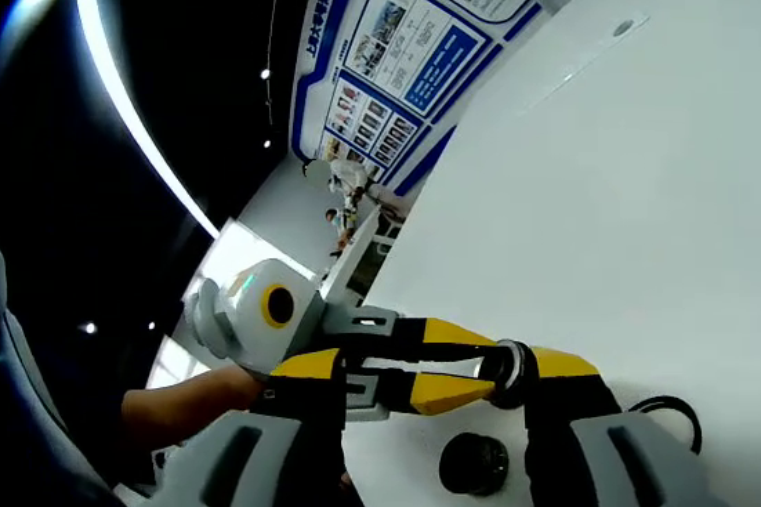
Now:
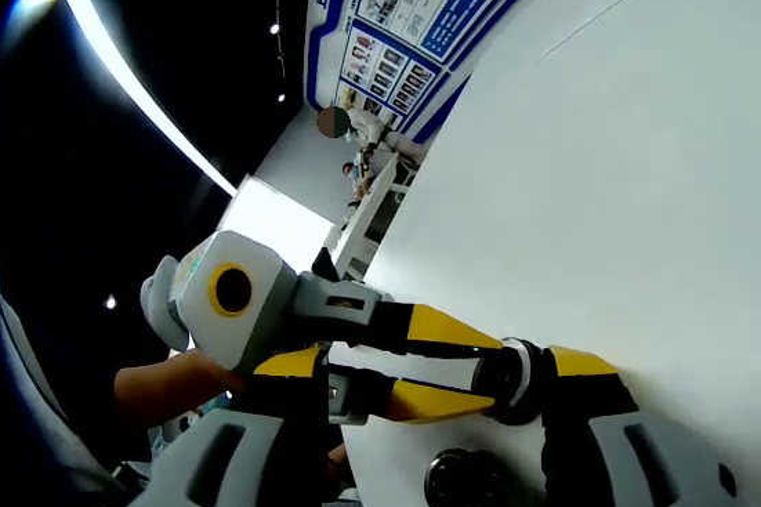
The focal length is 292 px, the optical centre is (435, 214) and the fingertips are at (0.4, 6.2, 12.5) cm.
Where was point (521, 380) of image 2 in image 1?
[513, 370]
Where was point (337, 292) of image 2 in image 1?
[361, 313]
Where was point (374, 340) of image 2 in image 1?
[394, 348]
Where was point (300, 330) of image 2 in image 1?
[329, 346]
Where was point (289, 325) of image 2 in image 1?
[319, 341]
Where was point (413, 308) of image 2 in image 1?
[426, 321]
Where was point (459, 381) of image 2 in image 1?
[466, 372]
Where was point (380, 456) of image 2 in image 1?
[385, 468]
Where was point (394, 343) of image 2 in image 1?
[409, 351]
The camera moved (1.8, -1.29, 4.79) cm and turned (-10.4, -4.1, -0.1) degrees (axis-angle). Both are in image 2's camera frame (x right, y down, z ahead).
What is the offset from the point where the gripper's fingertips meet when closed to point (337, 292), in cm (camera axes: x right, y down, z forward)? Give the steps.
In image 1: (361, 313)
Lens distortion: small
With the camera's turn undone = (361, 313) rotated by (10.4, 4.1, 0.1) degrees = (385, 256)
Shift in x = 385 - 337 = 48 px
Pixels from centre = 385 - 435 = -50 px
Depth = (focal length * move right - pixels from centre * move ahead) / shift = (292 * 1.8 - (-50) * 4.79) / 48 = (525.6 - (-239.5)) / 48 = 765.1 / 48 = 15.9 cm
Right of the camera ≈ -5.7 cm
Down from the camera ≈ 4.5 cm
From the fingertips = (right, down, depth) - fingertips = (-5.7, 4.5, 15.9) - (0.4, 6.2, 12.5) = (-6.1, -1.7, 3.4) cm
Between the fingers? no
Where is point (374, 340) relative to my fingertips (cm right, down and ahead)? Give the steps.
In image 1: (394, 348)
Lens distortion: small
With the camera's turn undone = (394, 348) rotated by (10.4, 4.1, 0.1) degrees = (417, 287)
Shift in y = 287 - 340 = -53 px
Pixels from centre = 287 - 214 = 73 px
Depth = (focal length * move down - pixels from centre * move ahead) / shift = (292 * (-1.29) - 73 * 4.79) / (-53) = (-376.68 - 349.67) / (-53) = -726.35 / (-53) = 13.7 cm
Right of the camera ≈ -3.1 cm
Down from the camera ≈ 6.4 cm
From the fingertips = (right, down, depth) - fingertips = (-3.1, 6.4, 13.7) - (0.4, 6.2, 12.5) = (-3.5, 0.2, 1.2) cm
Between the fingers? maybe
